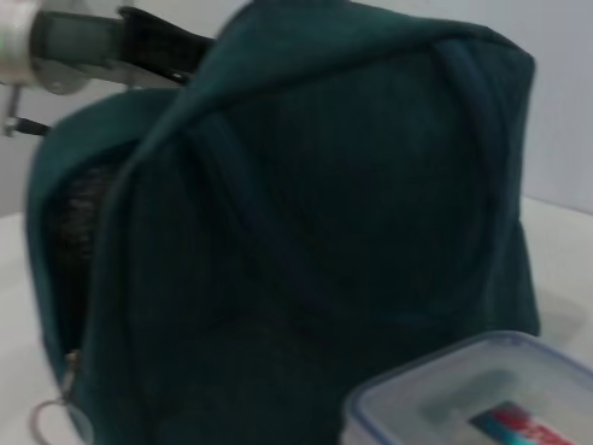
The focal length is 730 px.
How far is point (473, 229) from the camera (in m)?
0.330
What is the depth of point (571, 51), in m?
0.494
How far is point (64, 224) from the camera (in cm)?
31.1
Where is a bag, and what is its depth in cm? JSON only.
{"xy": [268, 234], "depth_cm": 29.2}
